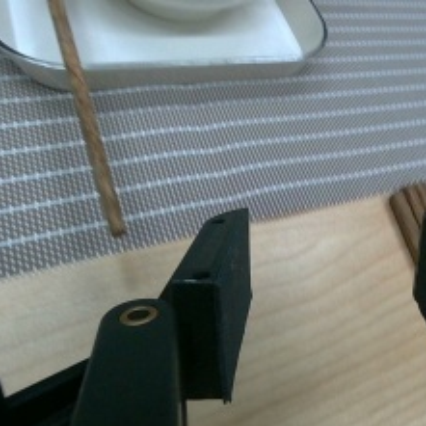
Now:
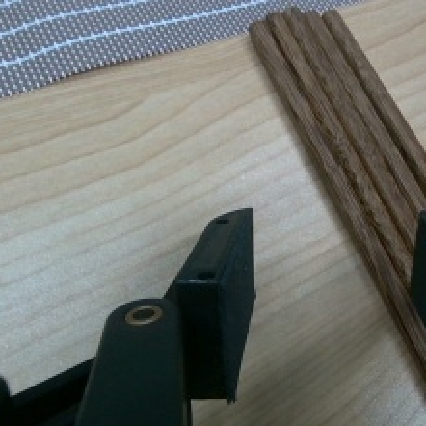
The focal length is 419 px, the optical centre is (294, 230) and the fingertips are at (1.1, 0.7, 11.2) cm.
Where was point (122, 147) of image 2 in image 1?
[304, 281]
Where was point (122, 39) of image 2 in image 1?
[301, 190]
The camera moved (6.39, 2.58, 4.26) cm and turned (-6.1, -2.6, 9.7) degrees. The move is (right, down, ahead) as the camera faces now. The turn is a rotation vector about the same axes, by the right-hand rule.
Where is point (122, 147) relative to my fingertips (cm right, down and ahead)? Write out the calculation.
Match in image 1: (304, 281)
Lens distortion: small
Without the rotation = (304, 281) rotated by (6.1, 2.6, -9.7) degrees = (328, 232)
Parallax in x = 328 - 122 = 206 px
Pixels from centre = 328 - 294 = 34 px
Depth = (focal length · move right - pixels from centre · move ahead) / parallax = (419 · 6.39 - 34 · 4.26) / 206 = (2677.41 - 144.84) / 206 = 2532.57 / 206 = 12.3 cm
Right of the camera = (x - centre x) · depth / focal length = (122 - 294) · 12.3 / 419 = -5.0 cm
Down from the camera = (y - centre y) · depth / focal length = (147 - 230) · 12.3 / 419 = -2.4 cm
Offset = (right, down, depth) - fingertips = (-5.0, -2.4, 12.3) - (1.1, 0.7, 11.2) = (-6.1, -3.1, 1.1) cm
Between the fingers? no
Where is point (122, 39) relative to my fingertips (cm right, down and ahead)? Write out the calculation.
Match in image 1: (301, 190)
Lens distortion: small
Without the rotation = (301, 190) rotated by (6.1, 2.6, -9.7) degrees = (309, 142)
Parallax in x = 309 - 122 = 187 px
Pixels from centre = 309 - 294 = 15 px
Depth = (focal length · move right - pixels from centre · move ahead) / parallax = (419 · 6.39 - 15 · 4.26) / 187 = (2677.41 - 63.9) / 187 = 2613.51 / 187 = 14.0 cm
Right of the camera = (x - centre x) · depth / focal length = (122 - 294) · 14.0 / 419 = -5.7 cm
Down from the camera = (y - centre y) · depth / focal length = (39 - 230) · 14.0 / 419 = -6.4 cm
Offset = (right, down, depth) - fingertips = (-5.7, -6.4, 14.0) - (1.1, 0.7, 11.2) = (-6.8, -7.1, 2.8) cm
Between the fingers? no
